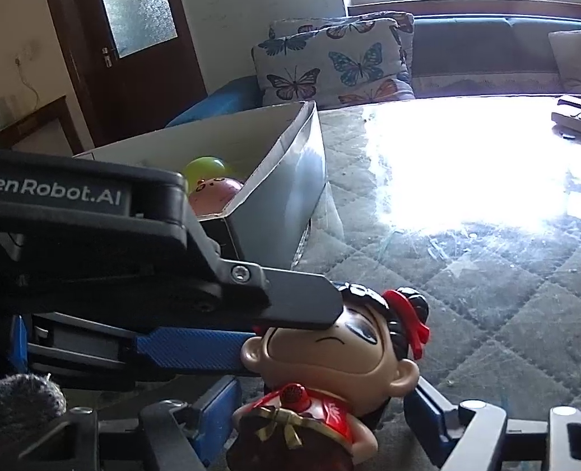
How far back from the lens is the quilted grey counter near (575, 299)? No need to be exact. Tell me briefly. -> It's 18 cm away.
How far back from the lens is the point at (368, 351)? No need to be exact. Tell me briefly. -> It's 12 cm away.
How far back from the lens is the point at (4, 74)? No need to be exact. Tell me briefly. -> It's 217 cm away.
How far back from the lens is the cardboard box near (289, 176)? No need to be exact. Tell me briefly. -> It's 25 cm away.
